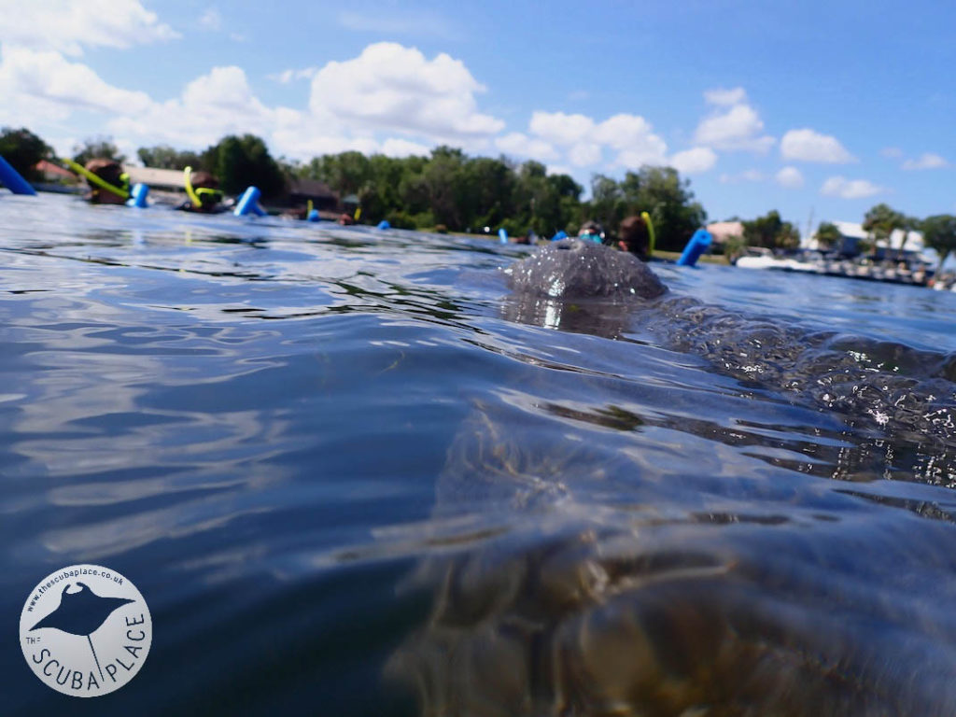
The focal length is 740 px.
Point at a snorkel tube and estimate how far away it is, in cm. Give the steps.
Location: (95, 179)
Endpoints: (61, 160), (128, 198)
Apparent span = sqrt((128 - 61)**2 + (198 - 160)**2) = 77 px
Real span ~ 38.0 cm
Distance from the camera = focal length * real span / apparent span = 740 * 38.0 / 77 = 365.2 cm
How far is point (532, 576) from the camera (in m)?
1.056
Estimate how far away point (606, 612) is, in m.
1.046
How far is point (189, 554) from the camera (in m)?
1.061
